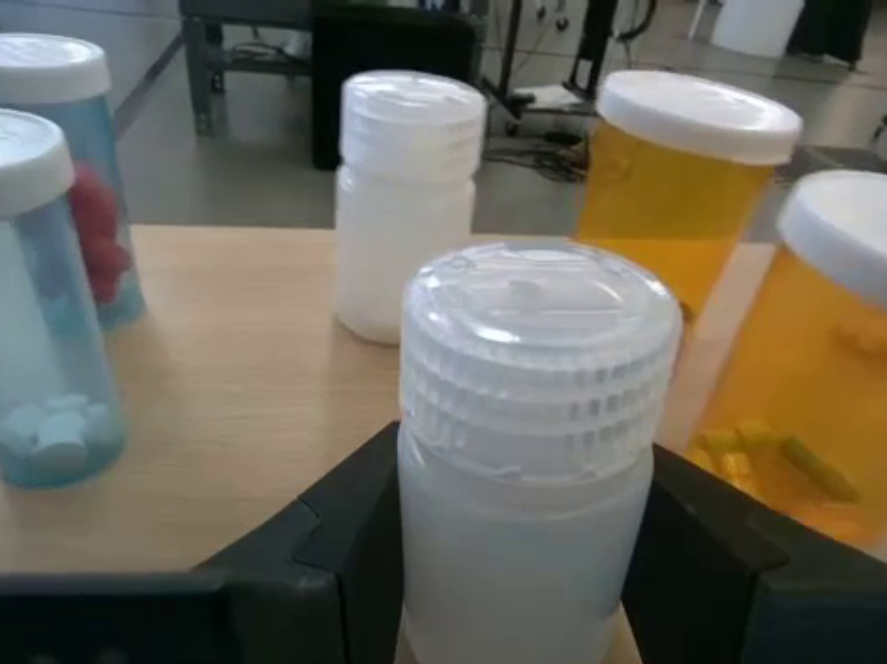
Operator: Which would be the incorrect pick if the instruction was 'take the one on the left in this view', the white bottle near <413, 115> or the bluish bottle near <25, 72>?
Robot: the white bottle
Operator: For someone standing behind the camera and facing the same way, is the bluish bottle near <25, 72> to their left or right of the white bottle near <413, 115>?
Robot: left
